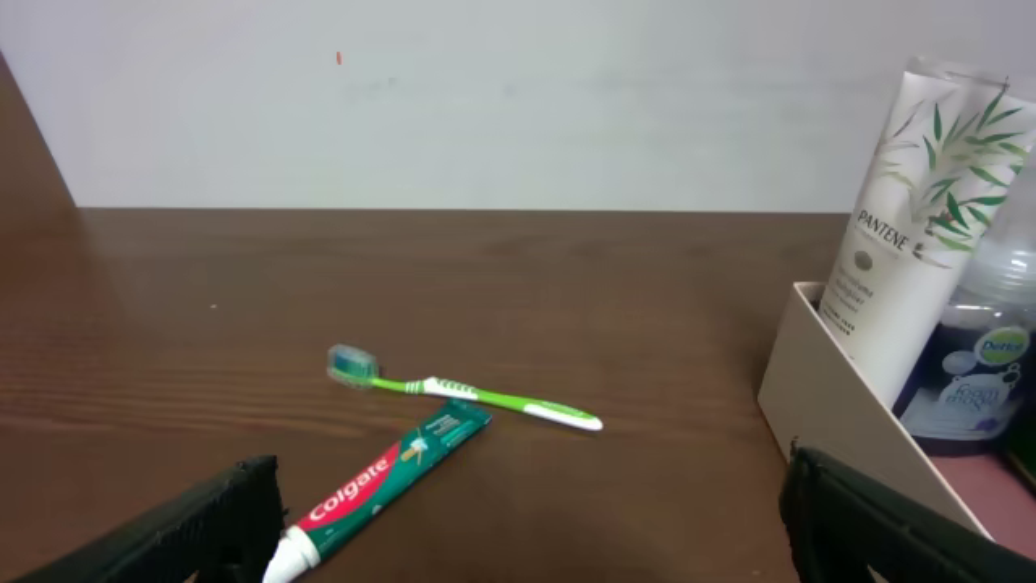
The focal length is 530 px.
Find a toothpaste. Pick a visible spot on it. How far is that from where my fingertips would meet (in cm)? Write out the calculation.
Where the fingertips would meet: pixel (517, 478), depth ≈ 9.5 cm
Toothpaste: pixel (329, 525), depth ≈ 25.3 cm
Forward = object depth - fingertip depth = 25.3 - 9.5 = 15.8 cm
Right of the fingertips ≈ -9.3 cm
Down from the fingertips ≈ 7.9 cm
Total distance = √(forward² + right² + down²) = √(15.8² + (-9.3)² + 7.9²) = 20.0 cm
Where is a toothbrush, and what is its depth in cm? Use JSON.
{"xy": [350, 363], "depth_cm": 35.7}
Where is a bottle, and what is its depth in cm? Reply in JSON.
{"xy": [968, 387], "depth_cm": 27.8}
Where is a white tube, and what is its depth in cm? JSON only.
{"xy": [959, 136], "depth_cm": 20.8}
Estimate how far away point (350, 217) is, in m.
0.605
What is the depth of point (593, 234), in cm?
56.9
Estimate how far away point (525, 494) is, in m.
0.290
